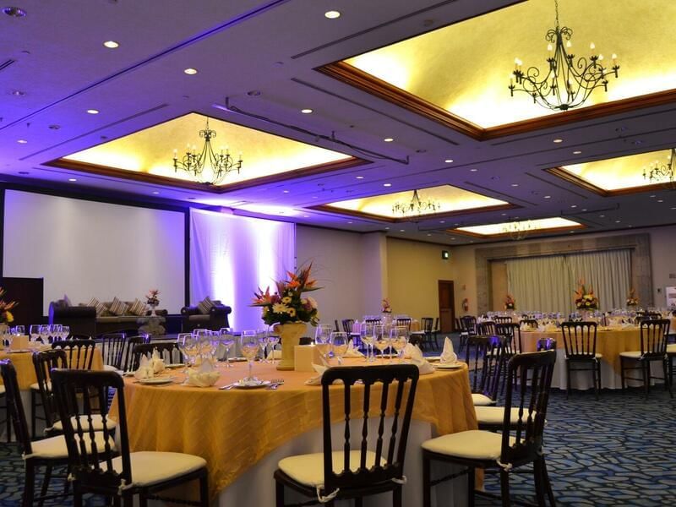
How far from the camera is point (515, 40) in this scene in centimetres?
737

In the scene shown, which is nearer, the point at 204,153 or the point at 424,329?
the point at 204,153

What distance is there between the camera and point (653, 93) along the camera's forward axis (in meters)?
7.35

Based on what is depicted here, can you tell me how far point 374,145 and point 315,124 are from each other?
1.34 metres

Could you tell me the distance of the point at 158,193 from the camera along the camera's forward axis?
12.3 meters

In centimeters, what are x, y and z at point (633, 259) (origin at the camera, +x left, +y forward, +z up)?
(-987, 1941, -21)

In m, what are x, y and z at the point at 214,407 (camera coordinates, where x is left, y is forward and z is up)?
(0.58, 2.70, -0.72)

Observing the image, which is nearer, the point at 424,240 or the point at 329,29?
the point at 329,29

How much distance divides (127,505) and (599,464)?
3.45 meters

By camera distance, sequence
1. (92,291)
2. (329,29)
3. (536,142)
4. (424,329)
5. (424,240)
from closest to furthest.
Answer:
(329,29) → (536,142) → (92,291) → (424,329) → (424,240)

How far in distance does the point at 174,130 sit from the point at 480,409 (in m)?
8.81

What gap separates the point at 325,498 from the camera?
2.27 metres

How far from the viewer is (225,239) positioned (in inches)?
578

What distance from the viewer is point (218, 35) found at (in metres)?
5.29

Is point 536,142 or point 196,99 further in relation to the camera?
point 536,142

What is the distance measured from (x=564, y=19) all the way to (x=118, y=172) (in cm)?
779

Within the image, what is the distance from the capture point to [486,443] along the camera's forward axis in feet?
9.50

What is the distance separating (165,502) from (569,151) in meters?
8.72

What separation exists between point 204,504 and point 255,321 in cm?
1346

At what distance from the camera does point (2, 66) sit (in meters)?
5.88

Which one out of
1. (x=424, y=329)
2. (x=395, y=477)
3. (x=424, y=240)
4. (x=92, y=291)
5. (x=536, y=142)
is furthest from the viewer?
(x=424, y=240)

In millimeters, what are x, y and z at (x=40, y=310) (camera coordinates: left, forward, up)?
(5668, 11055, -1085)

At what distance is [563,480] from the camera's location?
156 inches
